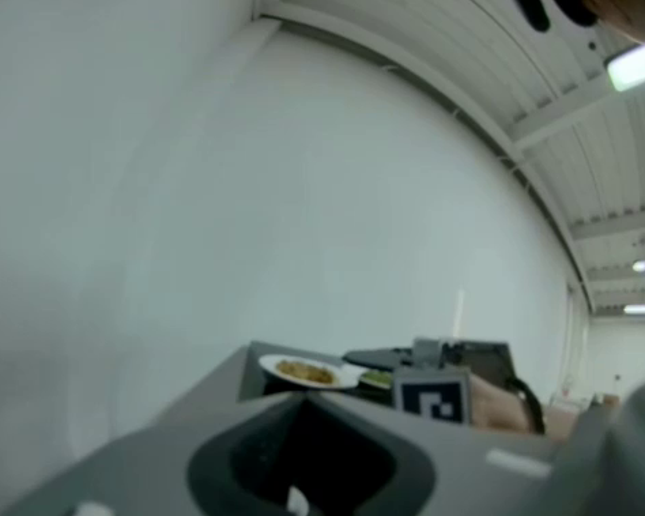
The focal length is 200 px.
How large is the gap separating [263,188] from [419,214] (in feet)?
2.117

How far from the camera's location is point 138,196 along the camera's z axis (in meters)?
0.485

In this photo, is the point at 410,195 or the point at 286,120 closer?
the point at 286,120

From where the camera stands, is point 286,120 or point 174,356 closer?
point 174,356

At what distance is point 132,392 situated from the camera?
361 millimetres

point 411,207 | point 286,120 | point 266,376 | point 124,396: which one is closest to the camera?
point 266,376

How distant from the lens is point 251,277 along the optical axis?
0.566 m

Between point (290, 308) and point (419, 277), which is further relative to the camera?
point (419, 277)

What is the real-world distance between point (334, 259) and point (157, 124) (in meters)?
0.783

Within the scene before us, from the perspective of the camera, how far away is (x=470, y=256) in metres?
0.951

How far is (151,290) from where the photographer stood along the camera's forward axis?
45.5 cm

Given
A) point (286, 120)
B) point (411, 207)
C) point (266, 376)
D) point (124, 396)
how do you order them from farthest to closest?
point (411, 207) > point (286, 120) > point (124, 396) > point (266, 376)

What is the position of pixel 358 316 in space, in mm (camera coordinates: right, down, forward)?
(122, 192, 658)

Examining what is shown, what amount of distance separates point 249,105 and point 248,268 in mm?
640

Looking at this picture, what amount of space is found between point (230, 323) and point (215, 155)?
1.772 feet

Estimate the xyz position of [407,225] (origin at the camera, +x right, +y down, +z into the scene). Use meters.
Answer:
(0.345, -0.138, 0.820)

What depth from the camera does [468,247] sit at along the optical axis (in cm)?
96.2

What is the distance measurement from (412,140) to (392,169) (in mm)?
292

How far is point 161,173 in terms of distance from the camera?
0.525 meters

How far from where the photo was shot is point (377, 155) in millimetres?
848

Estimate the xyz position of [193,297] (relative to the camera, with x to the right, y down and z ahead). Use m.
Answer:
(-0.357, 0.101, 0.496)

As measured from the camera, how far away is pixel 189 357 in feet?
1.488

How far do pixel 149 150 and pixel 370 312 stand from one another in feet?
3.047
